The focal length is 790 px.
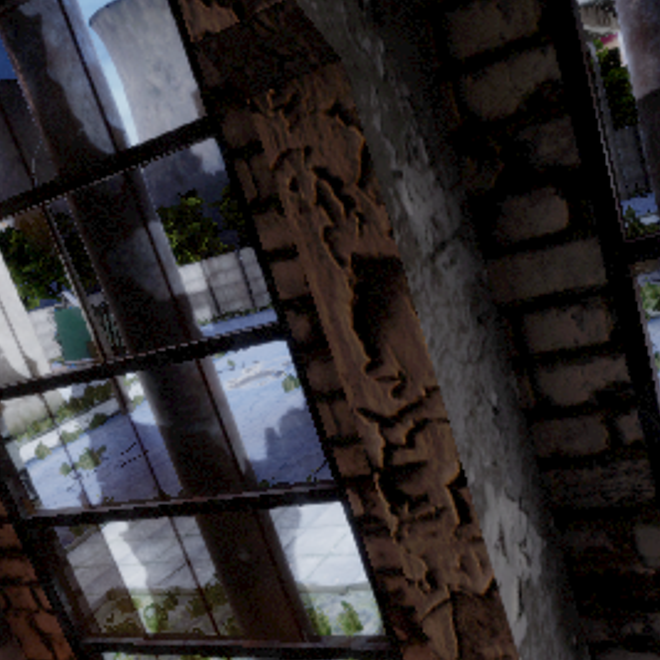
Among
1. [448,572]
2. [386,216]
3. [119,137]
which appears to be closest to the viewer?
[386,216]

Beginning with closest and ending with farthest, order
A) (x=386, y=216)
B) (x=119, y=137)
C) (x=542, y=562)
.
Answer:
1. (x=386, y=216)
2. (x=542, y=562)
3. (x=119, y=137)

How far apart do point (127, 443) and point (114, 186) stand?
2038 cm

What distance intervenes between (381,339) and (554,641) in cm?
170

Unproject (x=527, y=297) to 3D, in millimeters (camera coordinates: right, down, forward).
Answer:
(878, -130, 3472)

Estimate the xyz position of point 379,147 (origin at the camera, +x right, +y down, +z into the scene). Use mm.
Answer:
(181, -627, 2836)

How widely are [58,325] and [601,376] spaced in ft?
164

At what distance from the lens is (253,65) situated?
278 centimetres

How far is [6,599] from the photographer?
20.2ft

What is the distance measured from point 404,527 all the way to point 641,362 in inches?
49.1

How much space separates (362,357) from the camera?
3016 millimetres

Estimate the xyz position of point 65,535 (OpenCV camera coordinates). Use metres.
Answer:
(-6.01, 4.75, 18.03)

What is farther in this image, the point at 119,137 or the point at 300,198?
the point at 119,137

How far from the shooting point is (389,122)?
2.94 m

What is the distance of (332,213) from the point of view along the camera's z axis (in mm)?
2897

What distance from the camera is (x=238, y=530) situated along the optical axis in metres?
6.24

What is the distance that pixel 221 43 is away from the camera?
2.70m

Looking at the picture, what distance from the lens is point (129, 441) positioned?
83.0 ft

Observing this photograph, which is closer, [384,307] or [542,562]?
[384,307]

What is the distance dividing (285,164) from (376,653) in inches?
120

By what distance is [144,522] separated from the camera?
56.1ft

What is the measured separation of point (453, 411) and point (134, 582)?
1234 cm

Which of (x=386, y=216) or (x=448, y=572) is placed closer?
(x=386, y=216)
